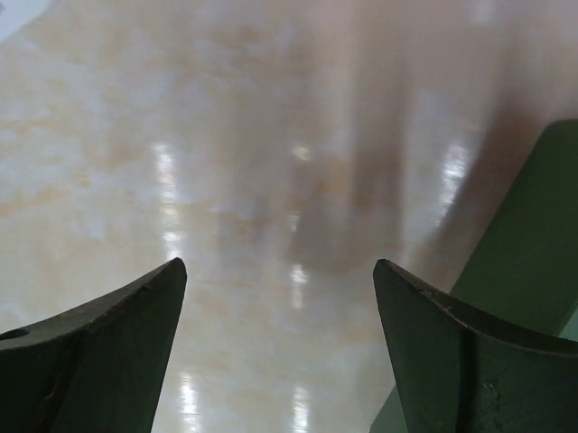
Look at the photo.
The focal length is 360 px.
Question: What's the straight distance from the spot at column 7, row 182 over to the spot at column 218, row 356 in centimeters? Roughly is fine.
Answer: About 16 cm.

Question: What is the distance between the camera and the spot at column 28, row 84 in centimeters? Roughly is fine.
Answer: About 19 cm.

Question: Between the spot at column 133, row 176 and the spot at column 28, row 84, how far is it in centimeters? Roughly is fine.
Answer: About 7 cm.

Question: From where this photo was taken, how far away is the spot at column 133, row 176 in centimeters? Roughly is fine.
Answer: About 19 cm.

